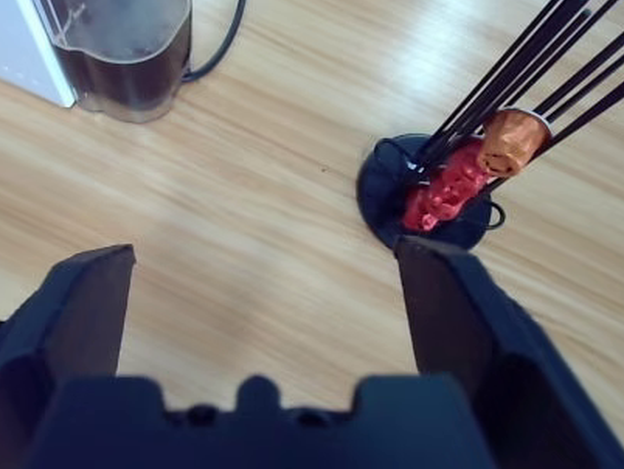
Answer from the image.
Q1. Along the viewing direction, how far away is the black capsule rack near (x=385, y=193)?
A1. About 15.1 inches.

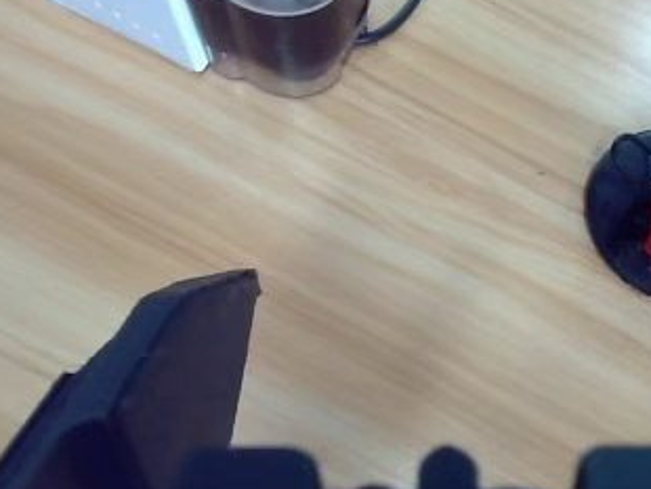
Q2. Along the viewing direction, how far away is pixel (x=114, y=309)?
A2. About 13.7 inches.

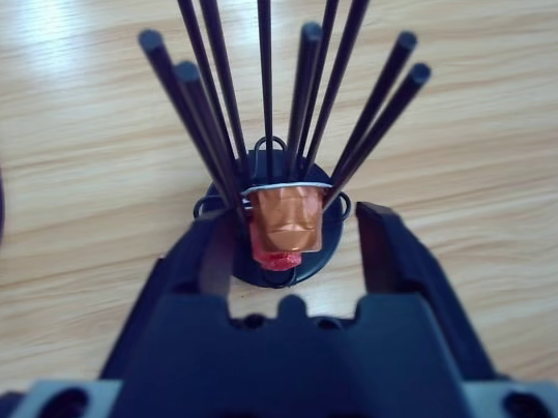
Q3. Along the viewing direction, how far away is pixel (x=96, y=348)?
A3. About 8.8 inches.

